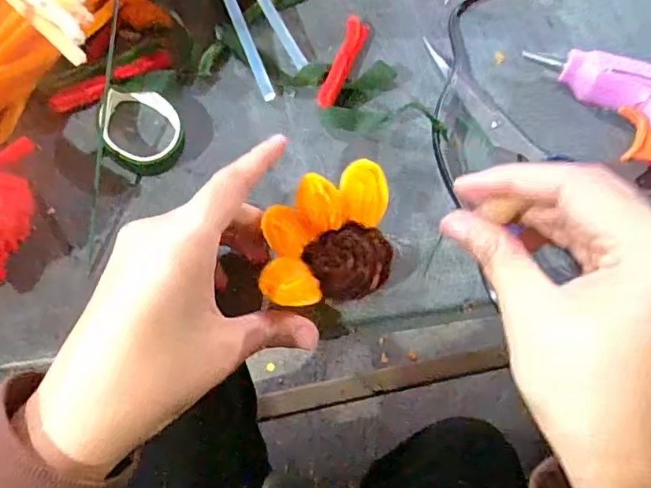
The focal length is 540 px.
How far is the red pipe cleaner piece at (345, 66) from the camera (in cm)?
32.9
